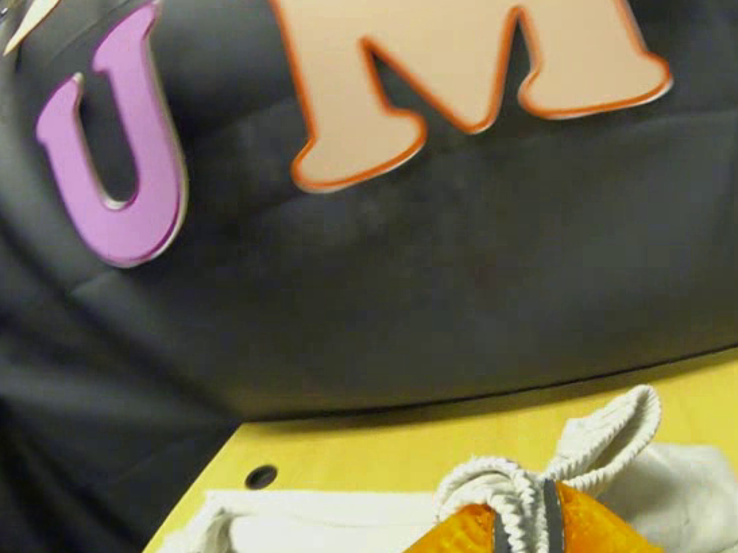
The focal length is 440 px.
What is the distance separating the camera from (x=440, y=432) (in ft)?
1.57

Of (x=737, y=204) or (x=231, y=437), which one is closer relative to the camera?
(x=737, y=204)

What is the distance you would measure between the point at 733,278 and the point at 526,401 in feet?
0.95

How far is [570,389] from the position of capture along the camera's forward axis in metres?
0.46

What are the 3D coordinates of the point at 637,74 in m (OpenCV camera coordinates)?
(0.221, -0.220, 0.300)

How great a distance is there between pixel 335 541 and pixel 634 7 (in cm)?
65.1

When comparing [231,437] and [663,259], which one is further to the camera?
[231,437]

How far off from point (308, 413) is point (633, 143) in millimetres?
548

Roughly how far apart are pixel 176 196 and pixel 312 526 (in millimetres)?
387

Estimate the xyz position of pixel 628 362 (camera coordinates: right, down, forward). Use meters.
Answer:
(0.286, 0.109, 0.413)

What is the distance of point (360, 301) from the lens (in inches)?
17.90

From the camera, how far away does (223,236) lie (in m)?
0.44

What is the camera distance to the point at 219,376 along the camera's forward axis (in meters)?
0.55

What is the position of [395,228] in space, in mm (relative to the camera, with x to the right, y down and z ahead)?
(24, -51, 412)

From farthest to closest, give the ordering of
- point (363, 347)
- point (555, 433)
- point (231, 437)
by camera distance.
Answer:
point (231, 437) → point (363, 347) → point (555, 433)

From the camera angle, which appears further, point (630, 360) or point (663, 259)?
point (630, 360)

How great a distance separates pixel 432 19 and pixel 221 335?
1.438 ft

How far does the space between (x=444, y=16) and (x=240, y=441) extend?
2.165 feet

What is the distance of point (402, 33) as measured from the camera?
1.088 ft

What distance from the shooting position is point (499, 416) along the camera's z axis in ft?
1.52

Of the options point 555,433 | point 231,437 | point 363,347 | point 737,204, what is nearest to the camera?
point 737,204

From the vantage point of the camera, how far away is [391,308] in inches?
17.76

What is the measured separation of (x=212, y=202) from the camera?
43.0 cm
